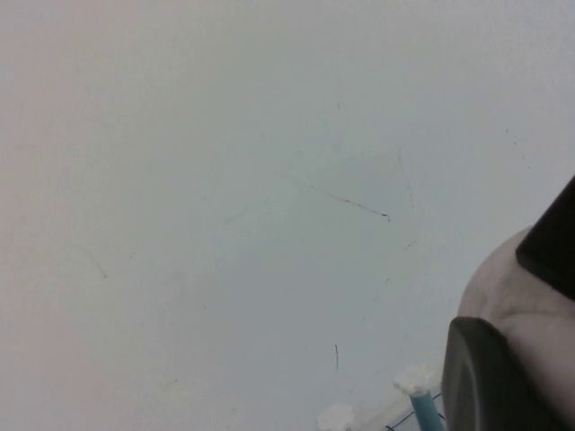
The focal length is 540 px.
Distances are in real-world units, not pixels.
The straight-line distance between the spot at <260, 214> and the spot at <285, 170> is 1.9 inches.
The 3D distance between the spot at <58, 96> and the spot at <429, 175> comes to 14.4 inches.
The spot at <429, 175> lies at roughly 22.9 inches from the camera.
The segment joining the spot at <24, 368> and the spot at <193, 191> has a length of 7.5 inches.
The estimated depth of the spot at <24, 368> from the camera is 16.8 inches.
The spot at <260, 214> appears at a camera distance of 19.8 inches.
